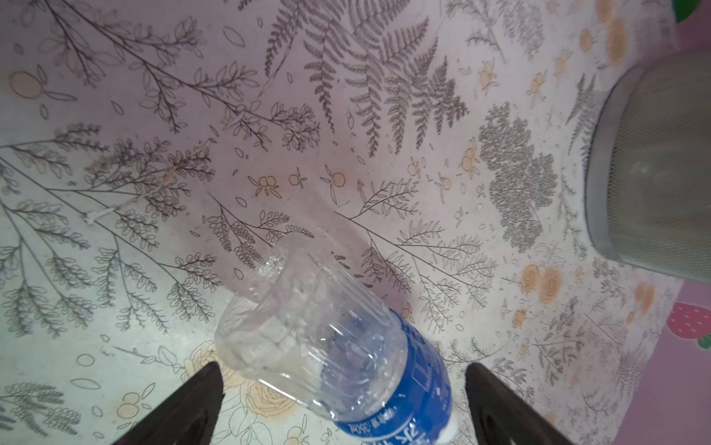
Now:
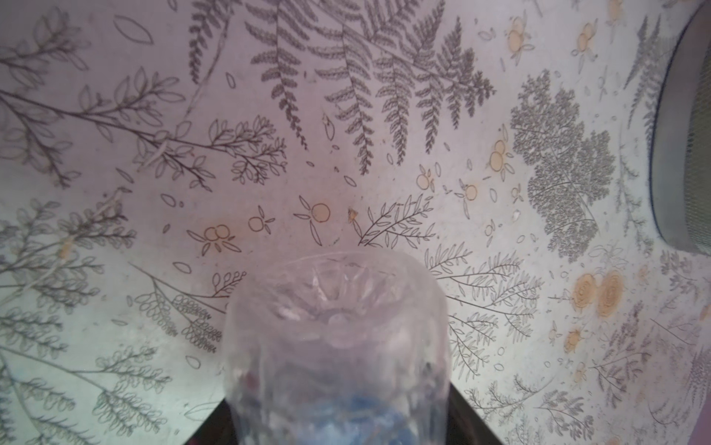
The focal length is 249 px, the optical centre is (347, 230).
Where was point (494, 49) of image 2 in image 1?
[469, 81]
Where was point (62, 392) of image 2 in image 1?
[150, 277]
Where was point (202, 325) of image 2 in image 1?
[248, 247]
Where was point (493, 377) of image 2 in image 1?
[454, 335]
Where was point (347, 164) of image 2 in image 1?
[360, 148]
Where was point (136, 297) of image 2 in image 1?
[208, 218]
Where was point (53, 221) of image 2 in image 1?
[165, 154]
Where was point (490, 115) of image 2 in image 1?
[464, 128]
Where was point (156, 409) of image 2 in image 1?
[208, 304]
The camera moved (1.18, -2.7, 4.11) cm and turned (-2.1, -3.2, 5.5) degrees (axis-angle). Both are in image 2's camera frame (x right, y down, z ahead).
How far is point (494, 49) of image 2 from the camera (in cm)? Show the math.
Match in image 1: (469, 81)
Lens distortion: small, but non-square pixels can throw off triangulation
Estimated depth ≈ 12.9 cm
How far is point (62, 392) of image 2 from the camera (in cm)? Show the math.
Match in image 1: (150, 277)
Lens distortion: small, but non-square pixels can throw off triangulation
Estimated depth ≈ 8.6 cm
